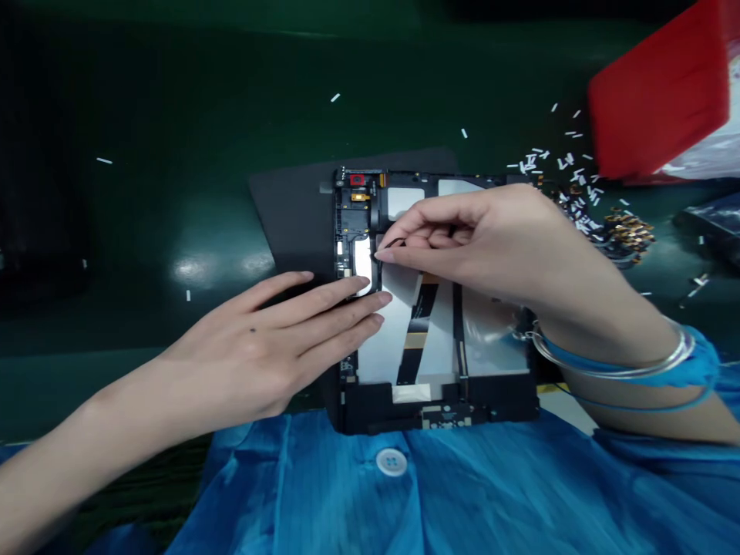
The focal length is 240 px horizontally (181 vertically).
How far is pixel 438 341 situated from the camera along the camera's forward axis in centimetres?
19.7

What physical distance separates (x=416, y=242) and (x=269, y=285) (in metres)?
0.100

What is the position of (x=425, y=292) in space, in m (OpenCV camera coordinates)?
(0.037, 0.014, 0.180)

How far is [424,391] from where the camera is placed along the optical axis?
0.180 meters

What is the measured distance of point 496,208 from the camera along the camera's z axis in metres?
0.120

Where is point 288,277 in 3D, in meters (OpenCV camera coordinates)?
(-0.045, 0.000, 0.125)

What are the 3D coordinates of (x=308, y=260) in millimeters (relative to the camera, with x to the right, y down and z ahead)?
(-43, -16, 161)

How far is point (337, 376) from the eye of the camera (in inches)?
6.39

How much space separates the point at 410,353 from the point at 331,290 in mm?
95

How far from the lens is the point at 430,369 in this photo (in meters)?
0.189

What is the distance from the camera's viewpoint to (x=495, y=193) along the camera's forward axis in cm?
12.1

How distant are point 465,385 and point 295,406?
0.413ft

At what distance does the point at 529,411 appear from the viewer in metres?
0.204

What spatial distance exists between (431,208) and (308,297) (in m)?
0.091

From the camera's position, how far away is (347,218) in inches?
6.48

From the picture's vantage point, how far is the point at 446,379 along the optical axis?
0.189 meters
